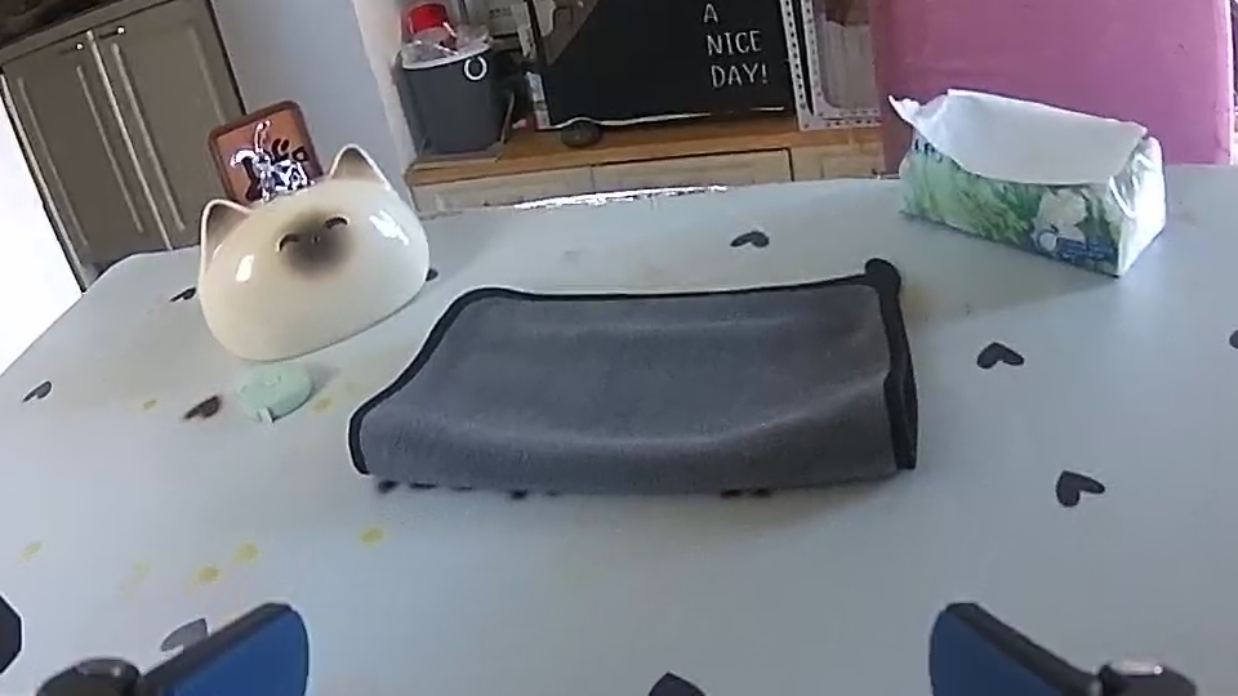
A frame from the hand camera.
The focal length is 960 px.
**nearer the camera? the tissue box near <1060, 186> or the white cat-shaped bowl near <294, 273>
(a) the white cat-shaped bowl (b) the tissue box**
(b) the tissue box

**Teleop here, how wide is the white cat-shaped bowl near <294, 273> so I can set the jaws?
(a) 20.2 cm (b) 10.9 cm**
(b) 10.9 cm

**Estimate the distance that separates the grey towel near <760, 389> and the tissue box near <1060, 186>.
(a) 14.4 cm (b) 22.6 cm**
(b) 22.6 cm

